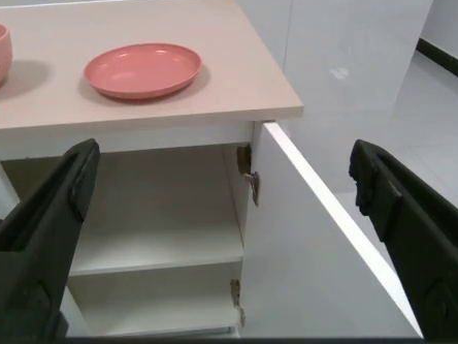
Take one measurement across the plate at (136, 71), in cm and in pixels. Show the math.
Physical span ≈ 16.3 cm
Edges: (86, 78), (201, 64)
Span in pixels = √((201 − 86)² + (78 − 64)²) = 116 px
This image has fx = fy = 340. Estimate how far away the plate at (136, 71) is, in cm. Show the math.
Distance = focal length × physical span / span in pixels = 340 × 16.3 / 116 = 47.8 cm
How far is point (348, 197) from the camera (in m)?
1.331
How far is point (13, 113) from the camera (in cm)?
43.2
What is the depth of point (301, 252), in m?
0.385
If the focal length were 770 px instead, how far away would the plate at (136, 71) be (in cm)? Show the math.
Distance = focal length × physical span / span in pixels = 770 × 16.3 / 116 = 108.2 cm
